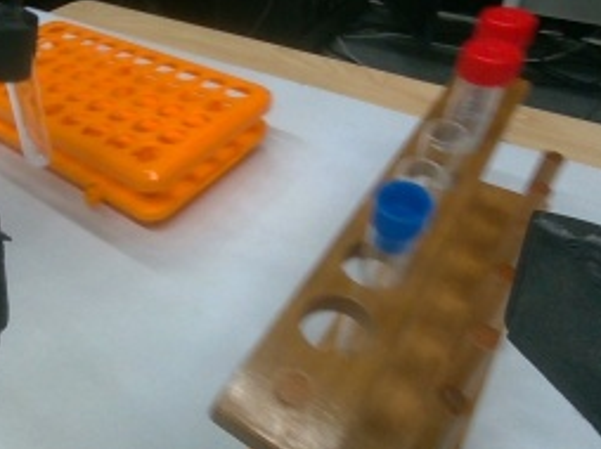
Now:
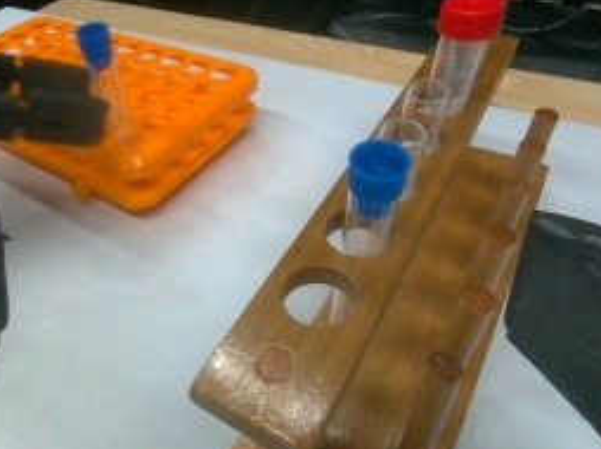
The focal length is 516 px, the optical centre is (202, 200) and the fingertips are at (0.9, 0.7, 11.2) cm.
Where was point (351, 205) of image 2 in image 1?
[373, 240]
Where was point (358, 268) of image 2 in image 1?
[373, 299]
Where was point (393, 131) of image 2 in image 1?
[411, 169]
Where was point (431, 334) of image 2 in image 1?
[431, 362]
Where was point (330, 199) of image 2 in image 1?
[347, 229]
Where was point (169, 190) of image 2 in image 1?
[180, 203]
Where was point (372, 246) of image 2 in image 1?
[387, 279]
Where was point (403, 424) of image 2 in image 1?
out of view
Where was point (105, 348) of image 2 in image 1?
[112, 356]
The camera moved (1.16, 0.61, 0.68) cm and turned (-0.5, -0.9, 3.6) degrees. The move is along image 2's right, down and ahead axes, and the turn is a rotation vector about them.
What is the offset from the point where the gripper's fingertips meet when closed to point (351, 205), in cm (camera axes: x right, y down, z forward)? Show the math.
In image 1: (373, 240)
Lens distortion: small
Corrected for the turn = (373, 240) rotated by (0.5, 0.9, -3.6) degrees = (384, 225)
Disparity in x = 384 - 351 = 33 px
Pixels from centre = 384 - 202 = 182 px
Depth = (focal length · move right - pixels from centre · move ahead) / disparity = (516 · 1.16 - 182 · 0.68) / 33 = (598.56 - 123.76) / 33 = 474.8 / 33 = 14.4 cm
Right of the camera = (x - centre x) · depth / focal length = (351 - 202) · 14.4 / 516 = 4.2 cm
Down from the camera = (y - centre y) · depth / focal length = (205 - 200) · 14.4 / 516 = 0.1 cm
From the fingertips = (right, down, depth) - fingertips = (4.2, 0.1, 14.4) - (0.9, 0.7, 11.2) = (3.3, -0.6, 3.2) cm
Between the fingers? no
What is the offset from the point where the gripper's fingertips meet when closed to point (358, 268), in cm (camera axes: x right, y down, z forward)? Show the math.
In image 1: (373, 299)
Lens distortion: small
Corrected for the turn = (373, 299) rotated by (0.5, 0.9, -3.6) degrees = (388, 284)
Disparity in x = 388 - 358 = 30 px
Pixels from centre = 388 - 202 = 186 px
Depth = (focal length · move right - pixels from centre · move ahead) / disparity = (516 · 1.16 - 186 · 0.68) / 30 = (598.56 - 126.48) / 30 = 472.08 / 30 = 15.7 cm
Right of the camera = (x - centre x) · depth / focal length = (358 - 202) · 15.7 / 516 = 4.7 cm
Down from the camera = (y - centre y) · depth / focal length = (268 - 200) · 15.7 / 516 = 2.1 cm
From the fingertips = (right, down, depth) - fingertips = (4.7, 2.1, 15.7) - (0.9, 0.7, 11.2) = (3.8, 1.4, 4.5) cm
Between the fingers? no
